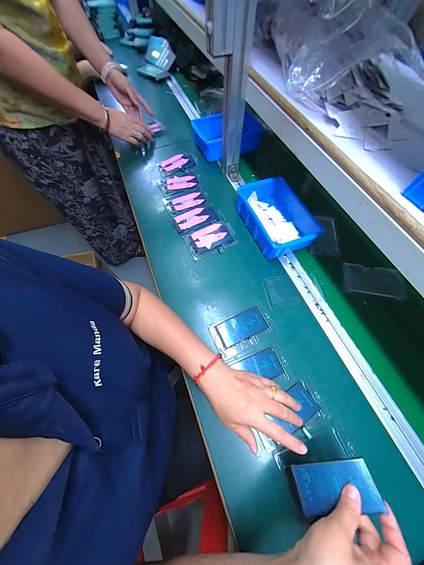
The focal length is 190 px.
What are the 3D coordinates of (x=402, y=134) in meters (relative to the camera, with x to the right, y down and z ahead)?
(0.294, -0.229, 0.297)

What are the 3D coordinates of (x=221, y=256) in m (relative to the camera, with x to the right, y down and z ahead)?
(0.025, -0.064, 0.478)

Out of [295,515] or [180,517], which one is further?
[180,517]

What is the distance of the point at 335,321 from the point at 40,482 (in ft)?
1.596

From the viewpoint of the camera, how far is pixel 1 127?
1.762 ft

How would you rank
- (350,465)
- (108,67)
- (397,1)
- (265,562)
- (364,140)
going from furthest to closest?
(108,67) > (397,1) > (364,140) > (350,465) > (265,562)

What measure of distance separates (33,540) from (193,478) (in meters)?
0.405

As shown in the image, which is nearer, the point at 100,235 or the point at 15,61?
the point at 15,61

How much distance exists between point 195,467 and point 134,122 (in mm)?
937

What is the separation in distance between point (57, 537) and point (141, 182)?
0.676 m

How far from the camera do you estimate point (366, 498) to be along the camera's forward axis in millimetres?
242

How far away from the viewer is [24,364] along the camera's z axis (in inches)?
5.70

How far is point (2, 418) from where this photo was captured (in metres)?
0.133

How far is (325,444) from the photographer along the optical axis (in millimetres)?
318

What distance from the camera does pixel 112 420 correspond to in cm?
20.4

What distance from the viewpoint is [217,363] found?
0.312 m

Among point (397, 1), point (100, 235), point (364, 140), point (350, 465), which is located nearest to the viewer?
point (350, 465)

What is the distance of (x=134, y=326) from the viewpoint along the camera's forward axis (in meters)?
0.334

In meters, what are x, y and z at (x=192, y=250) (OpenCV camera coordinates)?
(-0.049, -0.080, 0.483)

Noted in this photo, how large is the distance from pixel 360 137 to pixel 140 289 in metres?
0.438

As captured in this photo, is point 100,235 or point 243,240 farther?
point 100,235

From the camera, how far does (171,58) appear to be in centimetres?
89.5

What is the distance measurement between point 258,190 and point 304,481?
578 millimetres
